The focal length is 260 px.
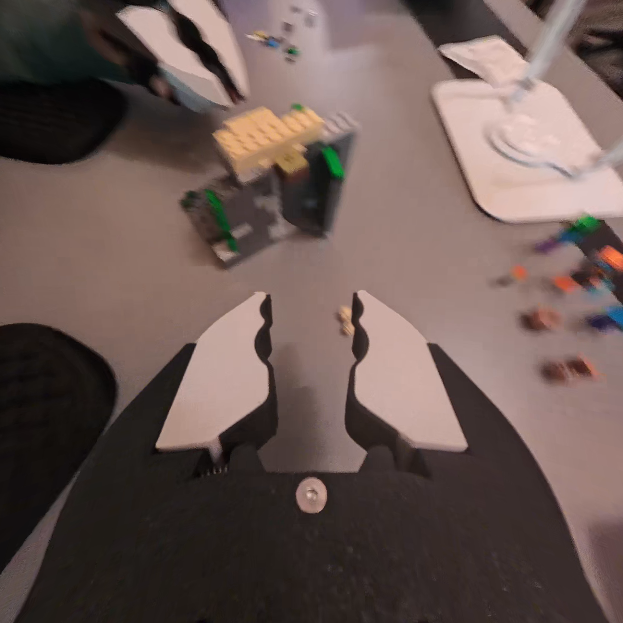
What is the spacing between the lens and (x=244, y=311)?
0.360ft

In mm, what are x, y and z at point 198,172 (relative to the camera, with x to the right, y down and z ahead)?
(-120, -148, 278)

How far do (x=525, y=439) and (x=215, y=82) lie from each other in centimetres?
35.9

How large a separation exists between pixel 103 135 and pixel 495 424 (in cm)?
41.6

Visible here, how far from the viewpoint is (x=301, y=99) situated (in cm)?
32.8

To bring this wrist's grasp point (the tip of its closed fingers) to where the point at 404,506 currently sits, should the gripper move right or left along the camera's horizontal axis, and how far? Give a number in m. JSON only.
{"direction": "right", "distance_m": 0.017}

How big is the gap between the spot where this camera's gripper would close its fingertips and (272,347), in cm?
8.2

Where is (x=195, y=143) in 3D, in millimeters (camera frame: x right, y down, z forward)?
(-131, -190, 295)

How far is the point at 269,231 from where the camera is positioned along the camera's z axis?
226 mm

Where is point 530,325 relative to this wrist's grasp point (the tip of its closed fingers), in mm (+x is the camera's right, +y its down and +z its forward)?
(184, 20, 76)

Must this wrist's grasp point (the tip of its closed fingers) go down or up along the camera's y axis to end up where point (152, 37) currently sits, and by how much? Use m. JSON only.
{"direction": "up", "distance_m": 0.199}

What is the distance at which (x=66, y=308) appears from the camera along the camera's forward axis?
8.56 inches

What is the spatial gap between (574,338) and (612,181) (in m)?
0.203

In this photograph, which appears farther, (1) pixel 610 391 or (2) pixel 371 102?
(2) pixel 371 102

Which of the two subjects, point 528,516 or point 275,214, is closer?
point 528,516

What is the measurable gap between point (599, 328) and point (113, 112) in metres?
0.527

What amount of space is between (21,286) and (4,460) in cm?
14.3

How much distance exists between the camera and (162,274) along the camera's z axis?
0.232m

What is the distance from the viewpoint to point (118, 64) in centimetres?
25.4

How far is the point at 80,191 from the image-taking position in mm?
264

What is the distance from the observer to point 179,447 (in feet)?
0.201

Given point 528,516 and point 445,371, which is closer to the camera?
point 528,516

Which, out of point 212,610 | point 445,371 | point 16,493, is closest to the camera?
point 212,610

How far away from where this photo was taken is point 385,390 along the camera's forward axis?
0.075 m

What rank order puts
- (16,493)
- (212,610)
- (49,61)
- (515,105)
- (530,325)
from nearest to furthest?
(212,610), (16,493), (530,325), (49,61), (515,105)

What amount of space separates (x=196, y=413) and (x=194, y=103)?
0.930 ft

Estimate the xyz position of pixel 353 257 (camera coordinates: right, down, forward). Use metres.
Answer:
(0.039, -0.050, 0.244)
